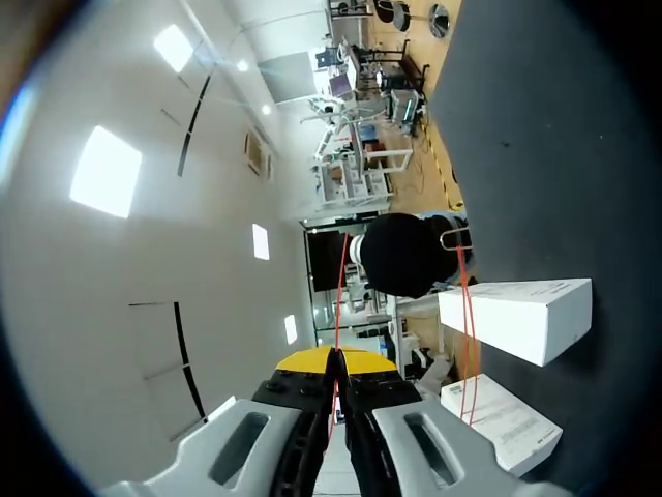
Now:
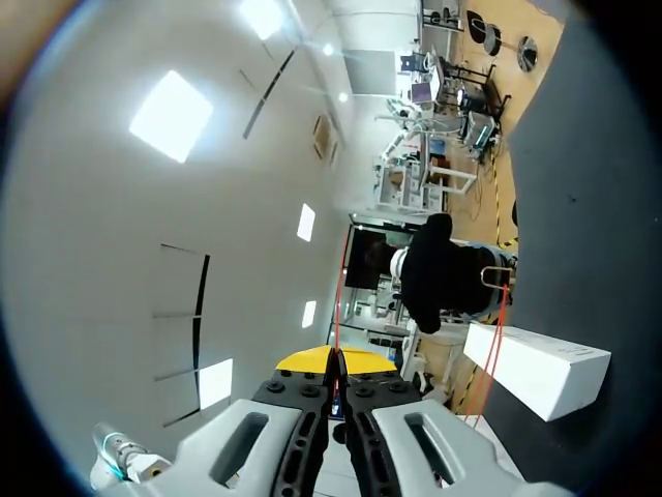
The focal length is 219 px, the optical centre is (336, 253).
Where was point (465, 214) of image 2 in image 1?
[411, 189]
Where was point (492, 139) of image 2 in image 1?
[419, 110]
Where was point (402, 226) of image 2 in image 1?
[354, 217]
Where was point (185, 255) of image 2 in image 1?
[155, 308]
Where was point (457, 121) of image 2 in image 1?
[381, 103]
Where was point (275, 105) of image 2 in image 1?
[202, 134]
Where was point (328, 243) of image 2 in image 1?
[287, 256]
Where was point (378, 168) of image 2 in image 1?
[315, 169]
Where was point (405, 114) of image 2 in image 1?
[330, 109]
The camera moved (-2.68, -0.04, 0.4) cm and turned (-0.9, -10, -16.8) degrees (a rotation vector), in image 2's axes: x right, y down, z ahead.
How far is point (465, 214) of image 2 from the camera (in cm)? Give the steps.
Same point in image 1: (411, 189)
Lens distortion: too large to triangulate
Depth by eye ≈ 277.1 cm
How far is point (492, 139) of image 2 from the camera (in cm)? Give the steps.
Same point in image 1: (419, 110)
Lens distortion: too large to triangulate
Depth by eye ≈ 164.4 cm
